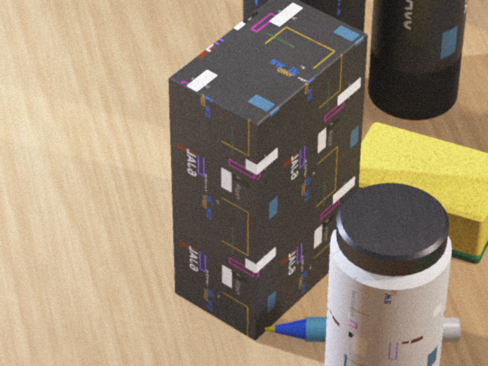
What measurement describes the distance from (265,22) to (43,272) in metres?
0.22

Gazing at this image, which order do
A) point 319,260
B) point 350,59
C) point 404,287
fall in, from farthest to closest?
point 319,260, point 350,59, point 404,287

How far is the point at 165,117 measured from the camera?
128.0 centimetres

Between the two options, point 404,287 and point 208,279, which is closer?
point 404,287

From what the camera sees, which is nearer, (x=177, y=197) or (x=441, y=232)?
(x=441, y=232)

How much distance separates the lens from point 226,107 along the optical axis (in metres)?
1.03

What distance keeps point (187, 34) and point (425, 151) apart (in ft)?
0.74

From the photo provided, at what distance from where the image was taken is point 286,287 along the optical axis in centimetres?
113.6

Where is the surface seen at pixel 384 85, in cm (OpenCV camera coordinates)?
(9.2, -6.4, 126.9)

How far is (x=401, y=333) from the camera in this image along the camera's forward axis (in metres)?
1.01

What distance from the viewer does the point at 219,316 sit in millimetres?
1145

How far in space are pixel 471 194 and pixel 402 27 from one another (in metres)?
0.13

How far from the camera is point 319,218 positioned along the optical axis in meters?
1.13

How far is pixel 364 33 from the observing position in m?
1.07

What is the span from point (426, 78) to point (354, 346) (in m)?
0.28

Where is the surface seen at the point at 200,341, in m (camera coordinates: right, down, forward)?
(-0.026, 0.093, 1.135)

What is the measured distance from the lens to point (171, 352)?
1.13 metres
